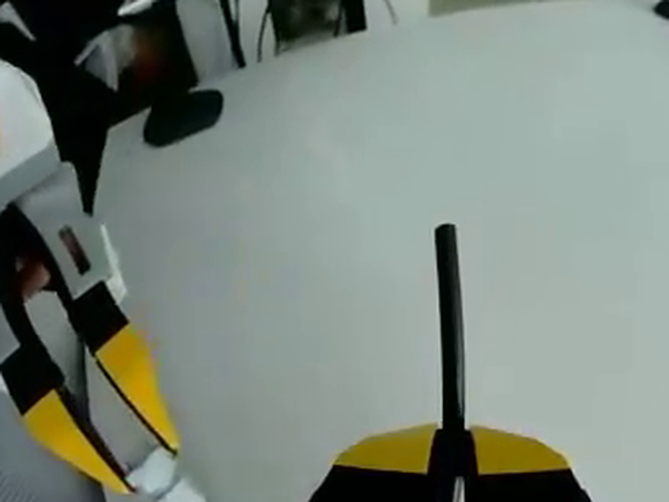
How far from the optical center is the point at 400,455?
8.5cm

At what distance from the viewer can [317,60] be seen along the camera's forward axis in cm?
47.2

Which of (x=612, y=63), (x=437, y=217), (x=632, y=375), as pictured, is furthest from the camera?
(x=612, y=63)

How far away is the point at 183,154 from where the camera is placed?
40.0cm

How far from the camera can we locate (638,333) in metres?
0.205

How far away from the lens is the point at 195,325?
276mm

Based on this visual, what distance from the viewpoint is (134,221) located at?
354 millimetres

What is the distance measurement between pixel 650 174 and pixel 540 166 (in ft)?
0.343

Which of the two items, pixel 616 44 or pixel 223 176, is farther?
pixel 616 44

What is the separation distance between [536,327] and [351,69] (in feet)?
1.150

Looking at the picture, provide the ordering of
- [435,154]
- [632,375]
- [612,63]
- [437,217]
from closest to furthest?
[632,375] → [437,217] → [435,154] → [612,63]

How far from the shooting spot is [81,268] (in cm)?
15.4

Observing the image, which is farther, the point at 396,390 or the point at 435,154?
the point at 435,154

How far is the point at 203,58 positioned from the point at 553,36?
5.375ft

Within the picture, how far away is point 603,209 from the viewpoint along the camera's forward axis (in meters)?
0.267

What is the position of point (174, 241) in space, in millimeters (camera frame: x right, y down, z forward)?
(-134, -6, 328)

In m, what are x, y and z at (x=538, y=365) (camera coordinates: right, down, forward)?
(0.114, 0.068, 0.213)

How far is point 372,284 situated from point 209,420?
0.137m

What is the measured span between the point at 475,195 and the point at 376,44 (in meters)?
0.289

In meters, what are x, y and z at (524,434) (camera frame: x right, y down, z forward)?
(0.096, 0.101, 0.192)

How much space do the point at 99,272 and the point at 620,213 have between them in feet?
1.096

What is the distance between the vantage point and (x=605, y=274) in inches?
9.28

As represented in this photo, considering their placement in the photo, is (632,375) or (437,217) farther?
(437,217)
